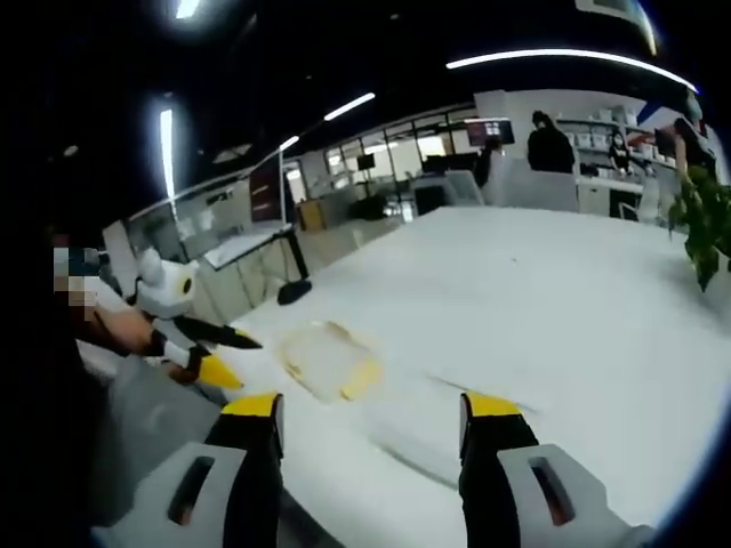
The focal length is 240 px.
### Quick check: how far is the point at (344, 208) from the point at (184, 170) in meters?
about 3.80 metres

### Say the depth of the point at (184, 170). (Unit: meters)
about 3.66 metres

### In terms of depth, which comes first from the camera: the point at (319, 220) or the point at (410, 274)?
the point at (410, 274)

### Does the point at (219, 194) lie farther from the camera than the point at (450, 433)?
yes

### In three-dimensional space, how far apart are the point at (319, 220) and the point at (410, 274) in meters?
about 4.72 metres

### What's the distance to the point at (344, 208) from the camera position in meters?
about 5.11 metres

### Please give distance of the point at (281, 222) from the point at (219, 194). (Unit: meters)
about 5.41 metres

